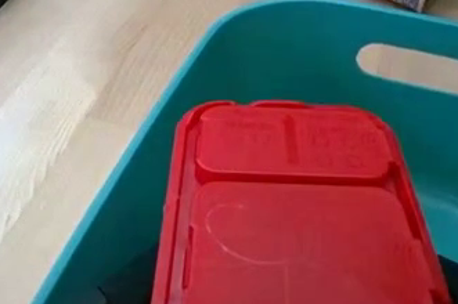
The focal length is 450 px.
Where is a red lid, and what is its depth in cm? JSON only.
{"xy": [303, 254], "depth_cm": 7.3}
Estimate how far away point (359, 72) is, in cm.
17.6
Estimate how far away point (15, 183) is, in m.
0.214
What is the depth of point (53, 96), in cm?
24.7
